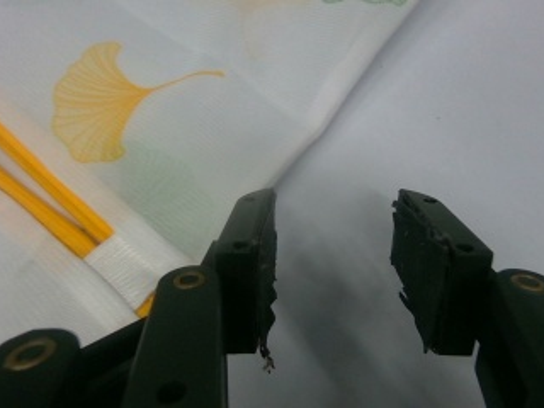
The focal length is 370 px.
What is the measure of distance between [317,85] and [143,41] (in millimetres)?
77

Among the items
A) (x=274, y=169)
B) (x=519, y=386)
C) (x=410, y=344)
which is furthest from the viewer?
(x=274, y=169)

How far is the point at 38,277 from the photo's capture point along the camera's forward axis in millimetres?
102

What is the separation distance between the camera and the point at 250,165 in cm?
13.5

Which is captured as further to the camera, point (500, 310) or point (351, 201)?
point (351, 201)

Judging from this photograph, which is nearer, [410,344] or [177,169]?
[410,344]

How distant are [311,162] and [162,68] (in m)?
0.074

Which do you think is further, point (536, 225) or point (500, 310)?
point (536, 225)

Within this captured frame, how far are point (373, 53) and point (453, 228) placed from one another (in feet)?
0.340

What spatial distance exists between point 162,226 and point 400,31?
136 millimetres

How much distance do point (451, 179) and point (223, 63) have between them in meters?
0.102

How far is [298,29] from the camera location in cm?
15.7

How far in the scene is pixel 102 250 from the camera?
10.9cm

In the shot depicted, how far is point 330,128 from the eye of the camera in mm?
144

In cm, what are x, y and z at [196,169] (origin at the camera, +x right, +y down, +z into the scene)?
(-2.7, -1.3, 13.6)

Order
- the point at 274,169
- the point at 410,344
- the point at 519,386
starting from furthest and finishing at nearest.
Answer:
the point at 274,169
the point at 410,344
the point at 519,386

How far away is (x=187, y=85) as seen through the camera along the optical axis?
0.150 metres

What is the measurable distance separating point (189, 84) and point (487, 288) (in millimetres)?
128

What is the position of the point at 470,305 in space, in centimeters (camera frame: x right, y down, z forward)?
(3.9, 2.0, 7.0)

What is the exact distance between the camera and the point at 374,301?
0.359ft

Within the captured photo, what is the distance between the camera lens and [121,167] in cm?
13.7

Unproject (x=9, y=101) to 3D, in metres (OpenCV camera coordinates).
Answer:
(-0.101, -0.040, 0.150)

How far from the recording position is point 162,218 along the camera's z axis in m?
0.129
